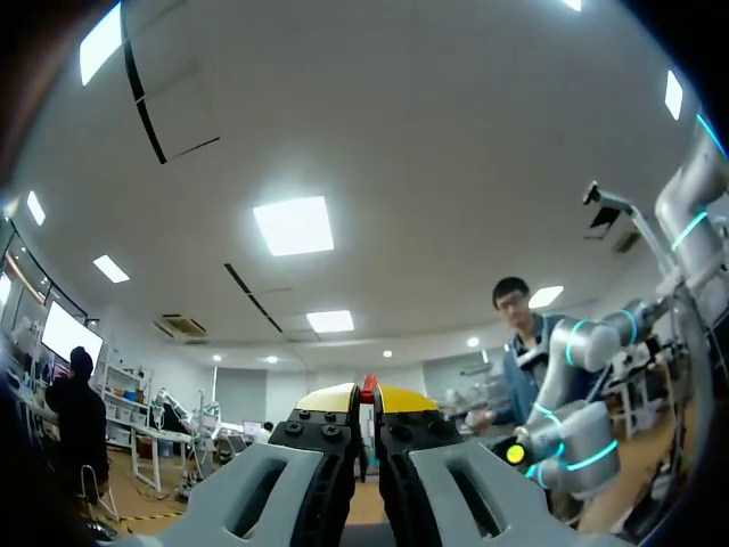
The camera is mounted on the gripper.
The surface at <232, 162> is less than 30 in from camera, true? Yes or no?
No
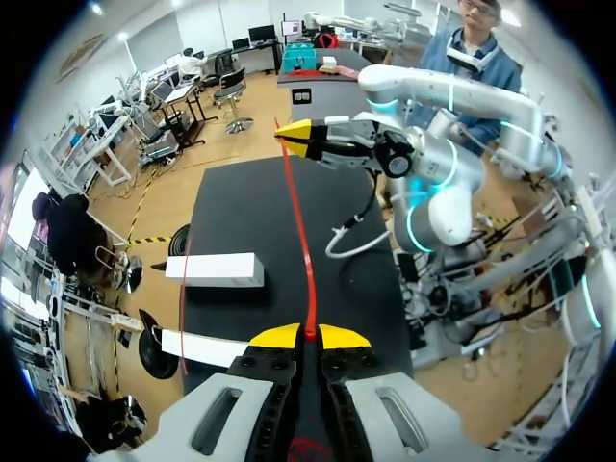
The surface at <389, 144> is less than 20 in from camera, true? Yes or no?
Yes
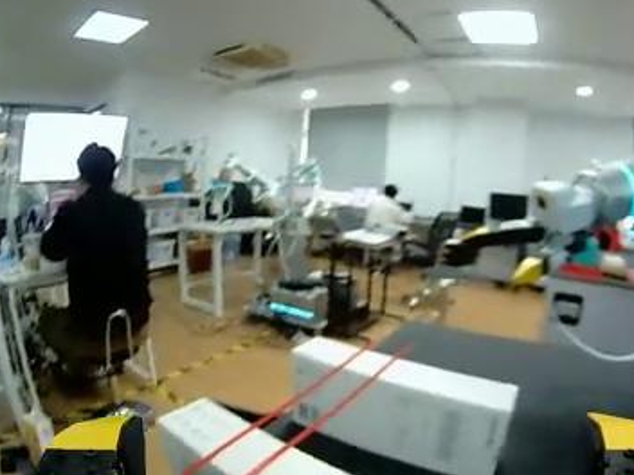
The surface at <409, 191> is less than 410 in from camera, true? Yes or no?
Yes
